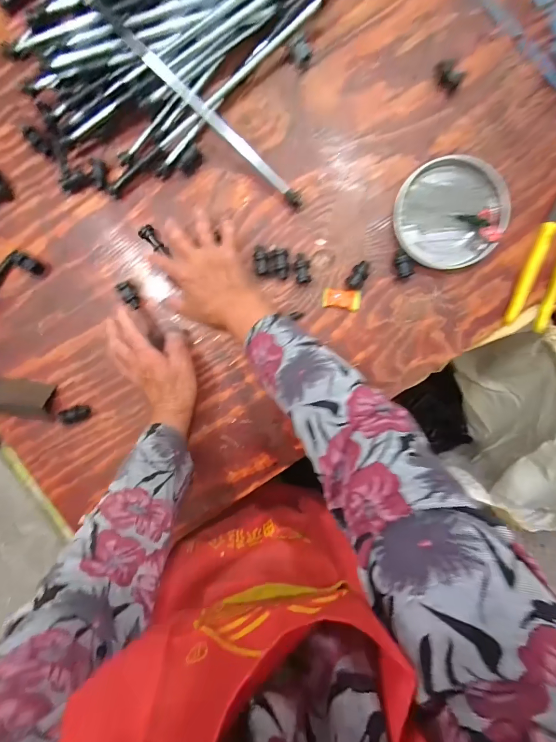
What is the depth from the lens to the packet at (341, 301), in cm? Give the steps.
Opposite edges: (322, 298), (361, 302)
Real size across the line of sight ≈ 5.3 cm
Apparent size = √((361 − 322)² + (302 − 298)²) = 39 px
Focal length ≈ 340 px
Depth = focal length × real size / apparent size = 340 × 5.3 / 39 = 46.2 cm
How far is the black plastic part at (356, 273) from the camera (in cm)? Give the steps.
Opposite edges: (367, 261), (349, 289)
Real size across the line of sight ≈ 4.4 cm
Apparent size = √((367 − 349)² + (289 − 261)²) = 33 px
Depth = focal length × real size / apparent size = 340 × 4.4 / 33 = 45.3 cm
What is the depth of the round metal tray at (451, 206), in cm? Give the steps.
Opposite edges: (393, 212), (511, 212)
Real size across the line of sight ≈ 15.4 cm
Apparent size = 511 − 393 = 118 px
Depth = focal length × real size / apparent size = 340 × 15.4 / 118 = 44.4 cm
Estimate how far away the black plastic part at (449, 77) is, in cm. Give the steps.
Opposite edges: (436, 63), (459, 88)
Real size across the line of sight ≈ 4.1 cm
Apparent size = √((459 − 436)² + (88 − 63)²) = 34 px
Depth = focal length × real size / apparent size = 340 × 4.1 / 34 = 41.0 cm
